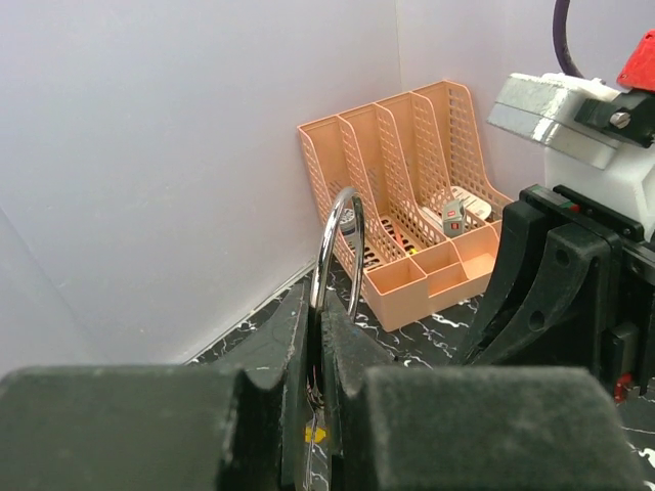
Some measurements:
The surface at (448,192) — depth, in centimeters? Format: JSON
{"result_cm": 83.3}
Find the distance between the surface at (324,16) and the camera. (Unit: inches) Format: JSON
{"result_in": 28.6}
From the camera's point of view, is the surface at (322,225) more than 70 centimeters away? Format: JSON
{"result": true}
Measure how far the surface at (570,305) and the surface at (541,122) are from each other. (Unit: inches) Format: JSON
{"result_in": 3.2}
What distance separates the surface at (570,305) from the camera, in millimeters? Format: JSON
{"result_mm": 176}
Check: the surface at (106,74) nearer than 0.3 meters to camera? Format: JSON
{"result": false}
